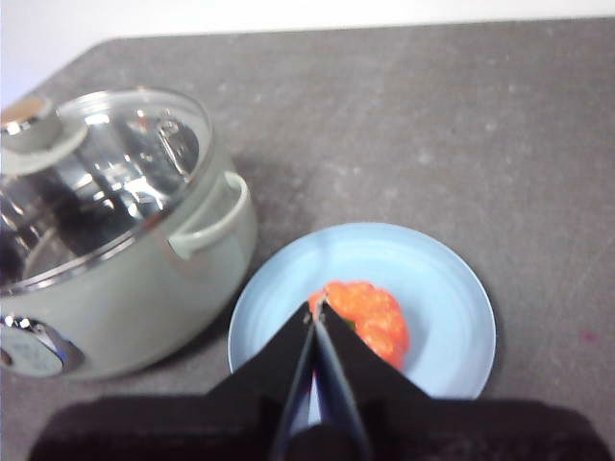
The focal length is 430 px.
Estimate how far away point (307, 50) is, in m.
0.718
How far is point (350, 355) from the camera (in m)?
0.094
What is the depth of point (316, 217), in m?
0.448
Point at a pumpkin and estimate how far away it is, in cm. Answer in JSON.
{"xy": [370, 322], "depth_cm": 29.1}
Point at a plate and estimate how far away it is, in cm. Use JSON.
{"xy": [442, 318], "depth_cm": 34.0}
